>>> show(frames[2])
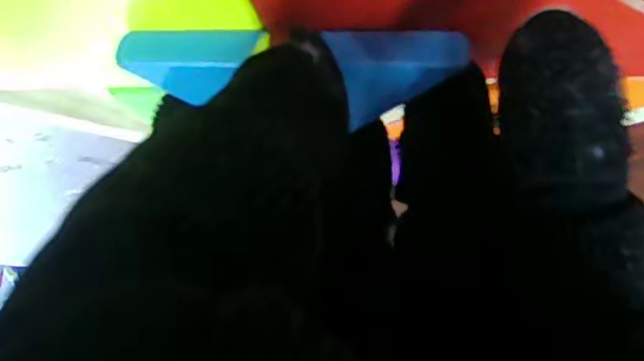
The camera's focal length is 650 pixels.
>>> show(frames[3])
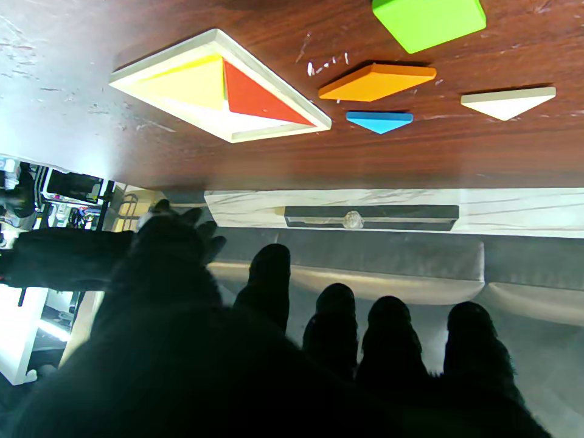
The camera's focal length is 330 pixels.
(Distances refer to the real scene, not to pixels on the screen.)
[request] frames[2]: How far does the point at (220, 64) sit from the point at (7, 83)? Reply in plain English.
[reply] 65 millimetres
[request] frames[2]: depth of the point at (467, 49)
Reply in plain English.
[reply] I'd say 115 millimetres.
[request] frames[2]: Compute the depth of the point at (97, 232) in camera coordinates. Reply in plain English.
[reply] Looks like 74 millimetres.
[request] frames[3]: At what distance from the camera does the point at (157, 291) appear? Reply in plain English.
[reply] The point at (157, 291) sits about 70 millimetres away.
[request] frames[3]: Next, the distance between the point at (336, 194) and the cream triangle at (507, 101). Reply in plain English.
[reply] Looks like 430 millimetres.
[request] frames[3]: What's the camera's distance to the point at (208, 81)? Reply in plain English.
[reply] The camera is 278 millimetres from the point at (208, 81).
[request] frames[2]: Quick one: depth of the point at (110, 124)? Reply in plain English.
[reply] Roughly 174 millimetres from the viewpoint.
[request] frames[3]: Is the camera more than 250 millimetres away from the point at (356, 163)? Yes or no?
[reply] yes
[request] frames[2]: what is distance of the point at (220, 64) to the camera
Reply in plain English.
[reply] Estimated at 119 millimetres.
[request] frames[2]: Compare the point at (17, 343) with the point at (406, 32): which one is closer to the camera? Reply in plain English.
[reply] The point at (17, 343) sits closer.
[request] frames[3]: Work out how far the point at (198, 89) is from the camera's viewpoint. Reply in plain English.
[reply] Approximately 294 millimetres.
